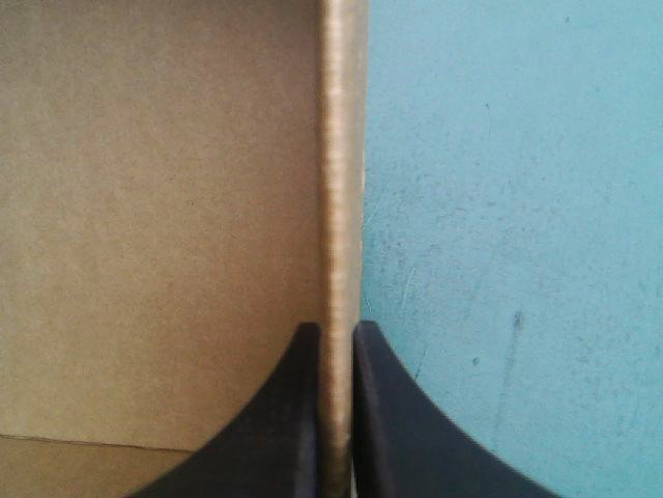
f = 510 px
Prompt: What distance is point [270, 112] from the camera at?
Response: approximately 16.0 cm

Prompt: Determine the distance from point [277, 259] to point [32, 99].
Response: approximately 9.5 cm

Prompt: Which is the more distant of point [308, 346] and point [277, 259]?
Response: point [277, 259]

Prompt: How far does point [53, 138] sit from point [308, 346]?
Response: approximately 12.0 cm

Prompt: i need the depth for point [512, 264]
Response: approximately 33.0 cm

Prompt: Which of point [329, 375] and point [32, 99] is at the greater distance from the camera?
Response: point [32, 99]

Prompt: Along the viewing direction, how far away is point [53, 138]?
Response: approximately 16.9 cm

